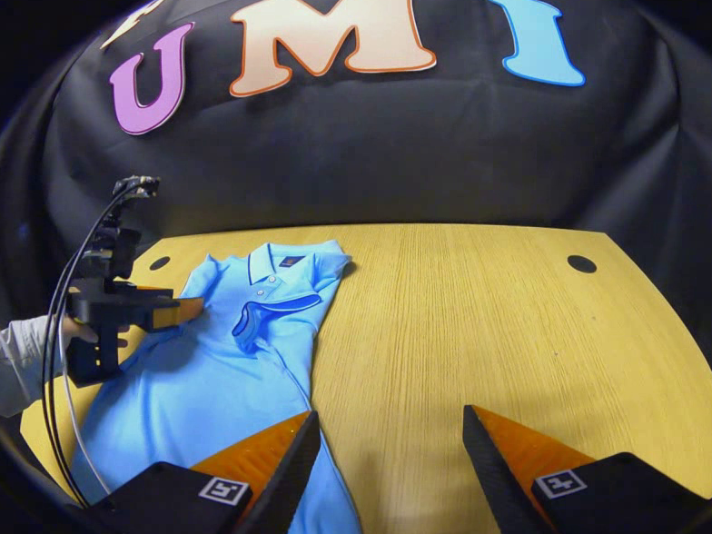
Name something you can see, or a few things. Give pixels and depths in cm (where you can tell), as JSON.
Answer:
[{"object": "table", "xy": [499, 339], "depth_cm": 27.7}, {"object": "shirt", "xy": [219, 375], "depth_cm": 27.9}, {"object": "grey sleeve", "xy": [5, 357]}]

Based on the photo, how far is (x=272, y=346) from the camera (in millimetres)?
299

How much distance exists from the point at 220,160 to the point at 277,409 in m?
0.543

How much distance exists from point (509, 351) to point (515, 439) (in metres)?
0.195

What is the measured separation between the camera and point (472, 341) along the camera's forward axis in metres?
0.280

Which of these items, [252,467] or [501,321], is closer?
[252,467]

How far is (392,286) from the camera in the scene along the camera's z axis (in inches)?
15.18

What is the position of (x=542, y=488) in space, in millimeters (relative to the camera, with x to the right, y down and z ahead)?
(54, 75, 48)

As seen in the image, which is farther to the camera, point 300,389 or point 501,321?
point 501,321

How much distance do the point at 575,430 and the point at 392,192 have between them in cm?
49.4

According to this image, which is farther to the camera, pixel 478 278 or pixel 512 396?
pixel 478 278

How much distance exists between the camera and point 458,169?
18.17 inches

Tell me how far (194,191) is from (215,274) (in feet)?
0.920

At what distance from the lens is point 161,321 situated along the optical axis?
0.284 m

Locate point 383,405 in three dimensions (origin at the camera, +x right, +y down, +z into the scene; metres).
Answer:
(0.022, 0.140, 0.232)

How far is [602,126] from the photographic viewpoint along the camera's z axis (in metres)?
0.326

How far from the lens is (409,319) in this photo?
32.7 centimetres

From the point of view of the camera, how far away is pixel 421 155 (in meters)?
0.460
